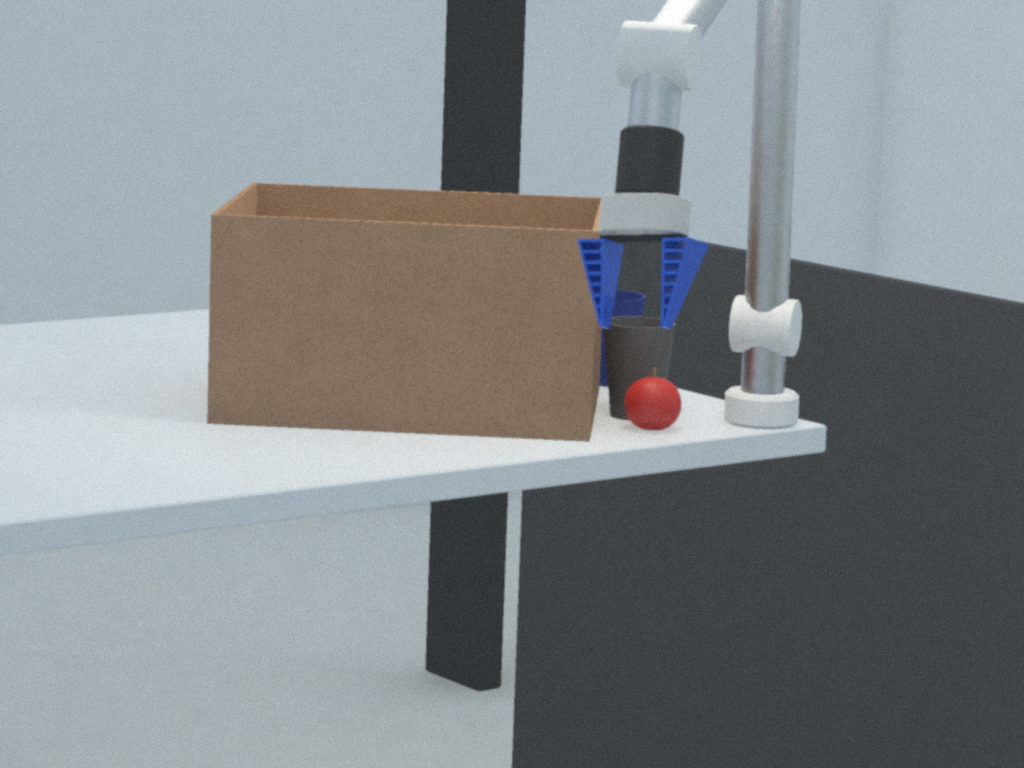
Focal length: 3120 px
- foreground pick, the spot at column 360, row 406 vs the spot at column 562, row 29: The spot at column 360, row 406
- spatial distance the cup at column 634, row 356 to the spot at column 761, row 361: 0.4 feet
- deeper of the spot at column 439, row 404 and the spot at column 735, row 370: The spot at column 735, row 370
